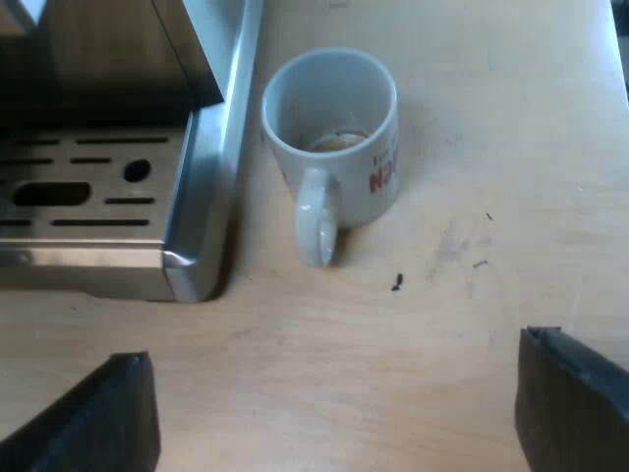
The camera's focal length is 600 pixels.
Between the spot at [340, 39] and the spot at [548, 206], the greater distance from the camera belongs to the spot at [340, 39].
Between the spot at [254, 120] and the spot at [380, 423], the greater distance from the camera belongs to the spot at [254, 120].
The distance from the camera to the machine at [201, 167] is 398 millimetres.
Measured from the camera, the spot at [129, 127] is 416 millimetres away.
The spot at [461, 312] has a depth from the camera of 388 millimetres.
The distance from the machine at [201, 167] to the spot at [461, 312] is 194 millimetres.
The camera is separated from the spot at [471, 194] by 425 millimetres.
